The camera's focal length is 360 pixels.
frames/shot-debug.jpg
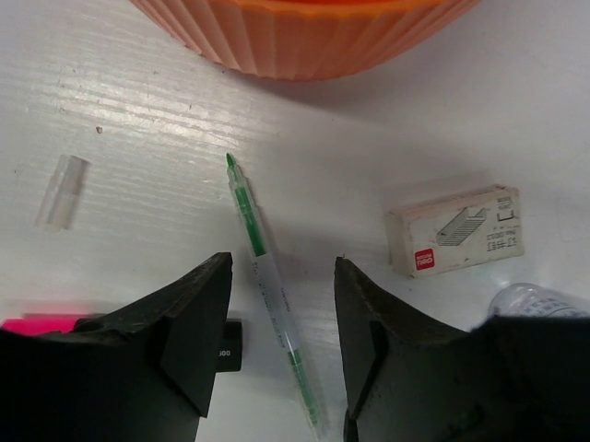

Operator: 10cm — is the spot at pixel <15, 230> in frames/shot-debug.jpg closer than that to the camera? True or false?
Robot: False.
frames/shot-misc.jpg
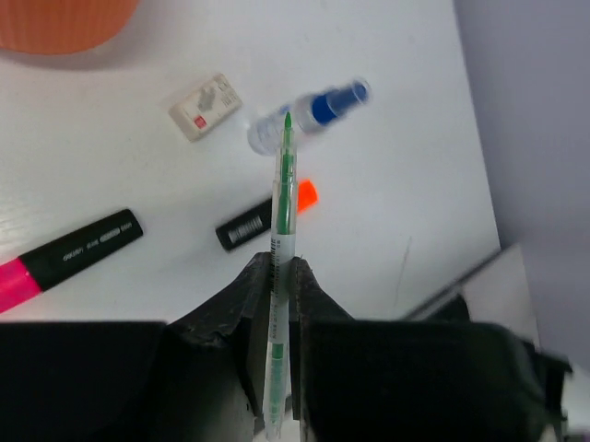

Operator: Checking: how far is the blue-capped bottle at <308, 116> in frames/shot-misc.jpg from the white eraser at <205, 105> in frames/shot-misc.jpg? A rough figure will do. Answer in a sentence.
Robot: The real-world distance between the blue-capped bottle at <308, 116> in frames/shot-misc.jpg and the white eraser at <205, 105> in frames/shot-misc.jpg is approximately 9cm.
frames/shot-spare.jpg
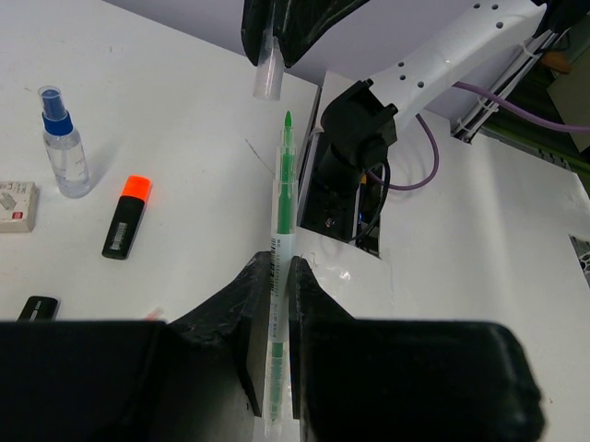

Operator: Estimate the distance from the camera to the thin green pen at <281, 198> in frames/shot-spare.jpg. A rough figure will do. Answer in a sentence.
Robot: In camera coordinates, the thin green pen at <281, 198> in frames/shot-spare.jpg has a depth of 14cm.
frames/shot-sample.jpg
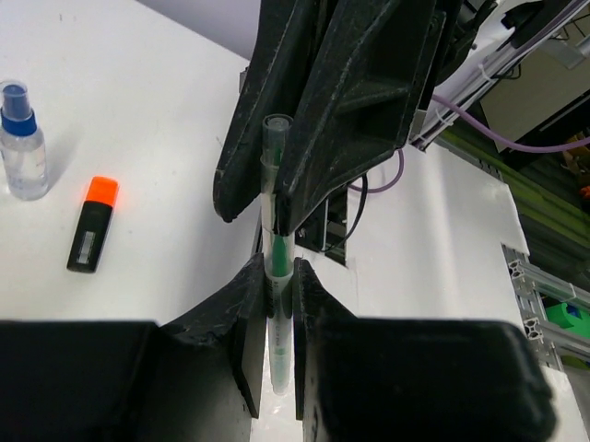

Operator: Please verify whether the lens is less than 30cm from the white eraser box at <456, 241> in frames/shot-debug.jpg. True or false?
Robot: True.
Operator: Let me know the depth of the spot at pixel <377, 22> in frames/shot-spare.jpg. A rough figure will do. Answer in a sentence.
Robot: Seen from the camera, the spot at pixel <377, 22> in frames/shot-spare.jpg lies at a depth of 63cm.
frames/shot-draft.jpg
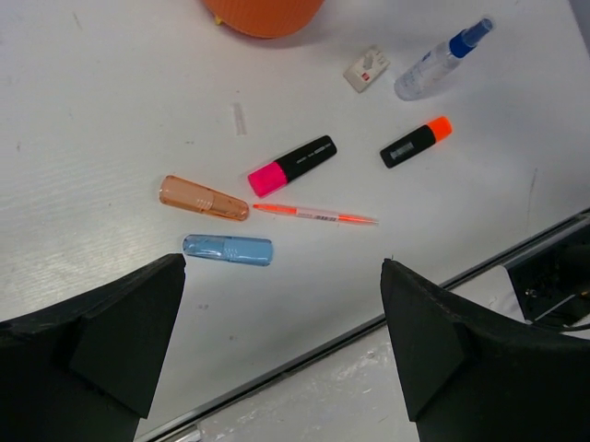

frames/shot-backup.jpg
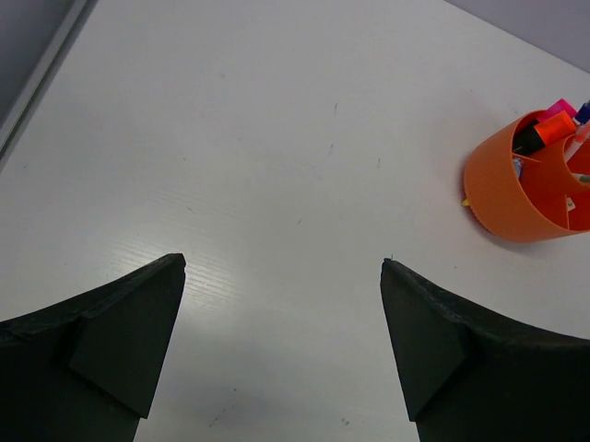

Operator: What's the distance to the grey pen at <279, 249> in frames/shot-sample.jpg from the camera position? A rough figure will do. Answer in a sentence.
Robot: From the lens, the grey pen at <279, 249> in frames/shot-sample.jpg is about 11cm away.
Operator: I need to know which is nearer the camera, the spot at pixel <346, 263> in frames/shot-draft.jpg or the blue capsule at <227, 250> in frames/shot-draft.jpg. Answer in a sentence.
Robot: Out of the spot at pixel <346, 263> in frames/shot-draft.jpg and the blue capsule at <227, 250> in frames/shot-draft.jpg, closest to the camera is the blue capsule at <227, 250> in frames/shot-draft.jpg.
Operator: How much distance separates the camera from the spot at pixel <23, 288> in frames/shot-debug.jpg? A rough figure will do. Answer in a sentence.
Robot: The camera is separated from the spot at pixel <23, 288> in frames/shot-debug.jpg by 16cm.
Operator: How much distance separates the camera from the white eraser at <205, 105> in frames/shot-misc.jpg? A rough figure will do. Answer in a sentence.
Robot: The distance between the camera and the white eraser at <205, 105> in frames/shot-misc.jpg comes out to 29cm.
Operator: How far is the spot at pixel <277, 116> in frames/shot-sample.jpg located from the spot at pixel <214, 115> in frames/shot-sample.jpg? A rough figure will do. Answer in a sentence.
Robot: The straight-line distance between the spot at pixel <277, 116> in frames/shot-sample.jpg and the spot at pixel <214, 115> in frames/shot-sample.jpg is 48cm.
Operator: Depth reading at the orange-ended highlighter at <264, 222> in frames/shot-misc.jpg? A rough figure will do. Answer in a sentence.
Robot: The camera sees the orange-ended highlighter at <264, 222> in frames/shot-misc.jpg at a depth of 32cm.
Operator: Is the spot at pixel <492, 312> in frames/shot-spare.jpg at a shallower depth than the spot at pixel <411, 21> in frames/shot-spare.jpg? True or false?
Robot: True.
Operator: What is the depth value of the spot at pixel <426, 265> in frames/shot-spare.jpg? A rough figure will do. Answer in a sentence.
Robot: The spot at pixel <426, 265> in frames/shot-spare.jpg appears at a camera distance of 51cm.
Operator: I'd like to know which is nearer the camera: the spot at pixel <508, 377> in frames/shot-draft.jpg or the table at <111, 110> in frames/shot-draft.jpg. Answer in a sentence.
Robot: The spot at pixel <508, 377> in frames/shot-draft.jpg and the table at <111, 110> in frames/shot-draft.jpg differ in depth, and the closer of them is the spot at pixel <508, 377> in frames/shot-draft.jpg.
